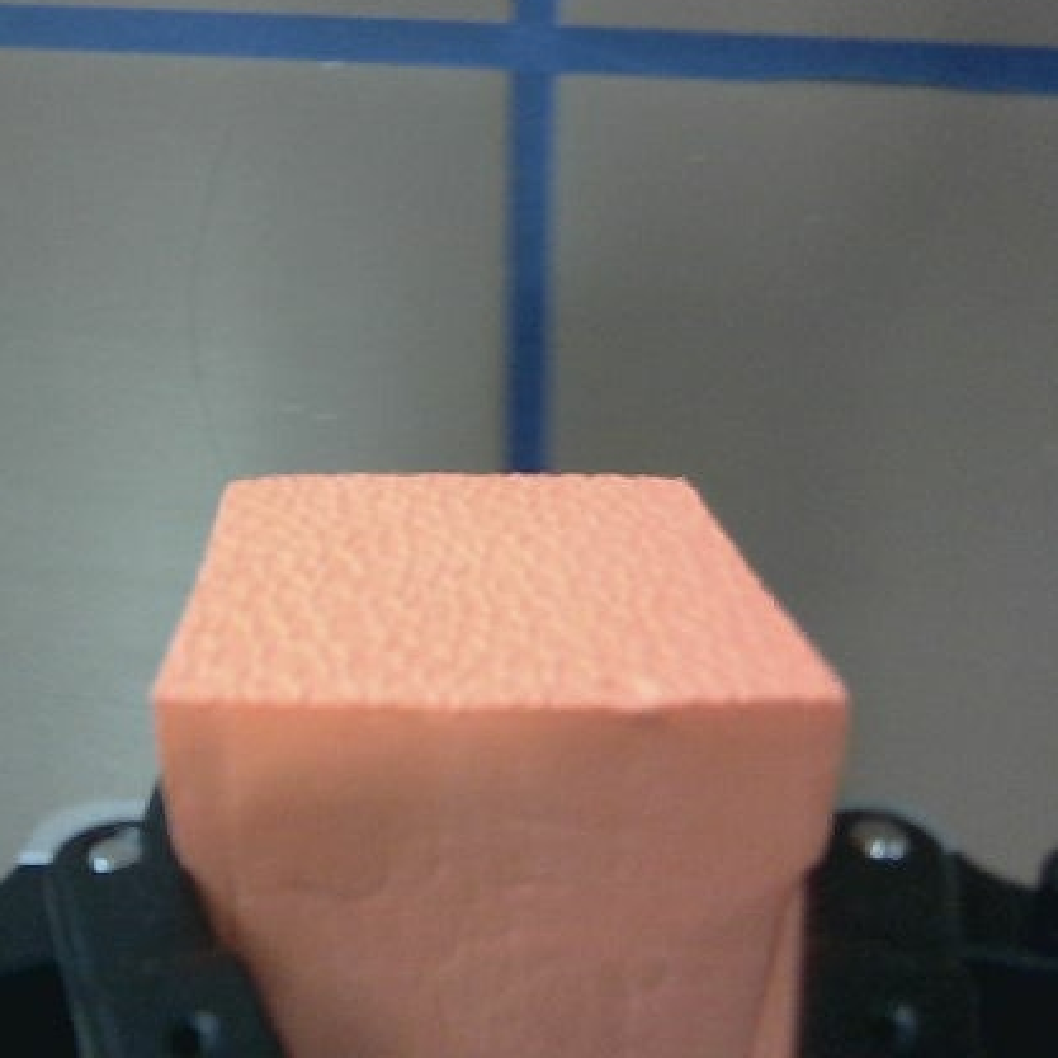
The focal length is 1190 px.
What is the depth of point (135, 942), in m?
0.095
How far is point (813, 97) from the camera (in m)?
0.244
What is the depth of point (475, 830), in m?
0.100
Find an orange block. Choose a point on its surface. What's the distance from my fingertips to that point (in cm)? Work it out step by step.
Where the fingertips would meet: pixel (464, 733), depth ~ 15.9 cm
Orange block: pixel (501, 739), depth ~ 9.7 cm
Forward = object depth - fingertip depth = 9.7 - 15.9 = -6.2 cm
Right of the fingertips ~ -0.1 cm
Down from the fingertips ~ -1.5 cm
Total distance = sqrt(forward**2 + right**2 + down**2) = sqrt((-6.2)**2 + (-0.1)**2 + (-1.5)**2) = 6.4 cm
